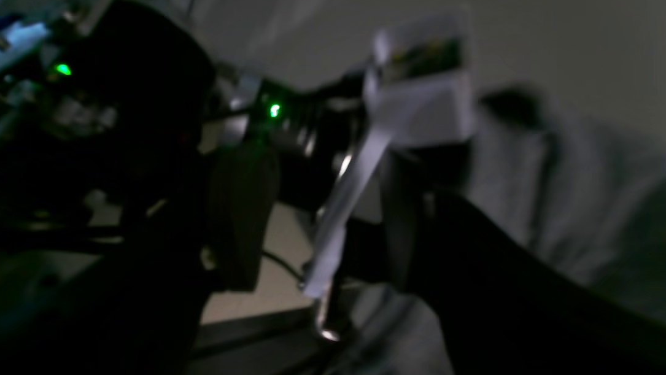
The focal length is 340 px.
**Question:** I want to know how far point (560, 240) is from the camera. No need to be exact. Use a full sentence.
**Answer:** Seen from the camera, point (560, 240) lies at a depth of 9 inches.

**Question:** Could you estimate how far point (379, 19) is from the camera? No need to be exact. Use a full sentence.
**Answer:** As far as I can tell, point (379, 19) is 12 inches from the camera.

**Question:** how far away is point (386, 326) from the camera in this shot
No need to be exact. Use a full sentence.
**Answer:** In this image, the depth of point (386, 326) is roughly 9 inches.

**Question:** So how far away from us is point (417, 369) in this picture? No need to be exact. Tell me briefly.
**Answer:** The depth at point (417, 369) is 9 inches.

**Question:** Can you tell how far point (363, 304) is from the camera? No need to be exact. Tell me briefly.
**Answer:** The distance between the lens and point (363, 304) is 9 inches.

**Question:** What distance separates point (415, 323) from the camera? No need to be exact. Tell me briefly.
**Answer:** Along the camera's viewing axis, point (415, 323) is 9 inches out.

